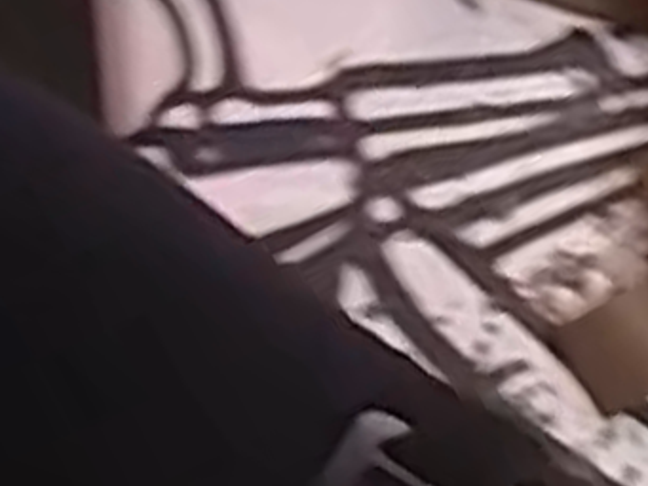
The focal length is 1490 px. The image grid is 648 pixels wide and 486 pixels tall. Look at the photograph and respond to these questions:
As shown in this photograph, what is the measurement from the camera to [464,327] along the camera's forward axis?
1.224ft

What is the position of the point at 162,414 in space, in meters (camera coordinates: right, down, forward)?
(-0.035, 0.038, 0.332)

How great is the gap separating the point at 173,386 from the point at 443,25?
5.56 inches

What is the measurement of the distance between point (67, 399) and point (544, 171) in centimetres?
14.0

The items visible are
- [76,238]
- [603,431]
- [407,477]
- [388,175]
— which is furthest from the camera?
[388,175]

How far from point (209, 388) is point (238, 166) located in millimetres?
86

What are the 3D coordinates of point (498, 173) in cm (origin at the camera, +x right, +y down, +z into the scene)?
(4.6, -1.8, 39.3)

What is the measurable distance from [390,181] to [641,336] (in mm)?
79

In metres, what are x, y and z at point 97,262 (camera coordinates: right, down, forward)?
(-0.046, 0.004, 0.314)

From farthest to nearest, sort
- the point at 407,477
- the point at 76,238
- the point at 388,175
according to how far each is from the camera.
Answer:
the point at 388,175 → the point at 76,238 → the point at 407,477

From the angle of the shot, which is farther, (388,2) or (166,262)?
(388,2)

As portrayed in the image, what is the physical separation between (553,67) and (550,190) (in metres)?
0.04

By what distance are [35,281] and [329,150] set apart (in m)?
0.11

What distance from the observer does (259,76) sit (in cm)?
40.9

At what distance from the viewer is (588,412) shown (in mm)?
360

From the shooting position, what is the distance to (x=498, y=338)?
1.216 feet

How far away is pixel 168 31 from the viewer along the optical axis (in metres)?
0.42

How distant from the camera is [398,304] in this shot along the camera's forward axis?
378mm

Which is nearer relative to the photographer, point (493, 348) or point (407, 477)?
point (407, 477)

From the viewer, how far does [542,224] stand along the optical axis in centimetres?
38.5

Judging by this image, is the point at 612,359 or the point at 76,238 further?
the point at 612,359

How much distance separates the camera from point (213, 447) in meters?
0.34

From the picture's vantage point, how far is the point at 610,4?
40.9 cm
